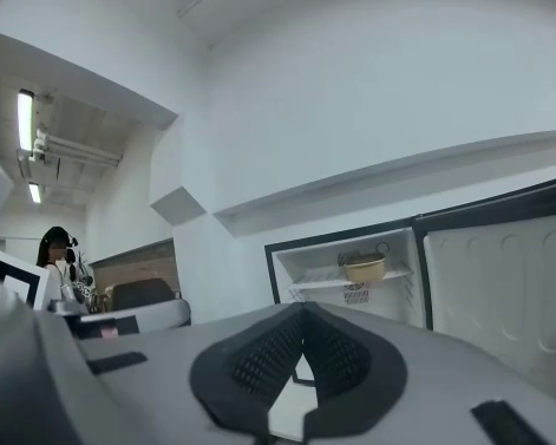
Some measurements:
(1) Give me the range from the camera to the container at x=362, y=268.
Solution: 40.2 cm from the camera.
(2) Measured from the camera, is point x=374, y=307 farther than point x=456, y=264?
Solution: Yes
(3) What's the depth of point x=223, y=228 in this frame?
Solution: About 106.1 cm from the camera.
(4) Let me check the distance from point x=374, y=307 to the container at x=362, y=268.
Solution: Around 26.5 cm.
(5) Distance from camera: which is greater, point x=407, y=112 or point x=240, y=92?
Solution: It would be point x=240, y=92.
